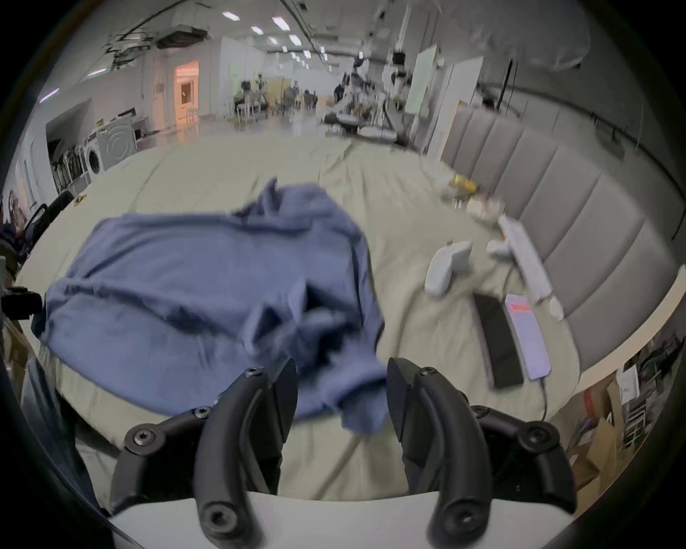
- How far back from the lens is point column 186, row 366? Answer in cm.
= 14.8
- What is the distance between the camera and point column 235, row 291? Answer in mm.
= 222
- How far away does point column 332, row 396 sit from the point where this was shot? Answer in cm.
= 15.1
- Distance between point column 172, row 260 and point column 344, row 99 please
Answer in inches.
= 162.4
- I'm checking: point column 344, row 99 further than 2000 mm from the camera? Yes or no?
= yes
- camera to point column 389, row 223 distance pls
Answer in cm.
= 37.5
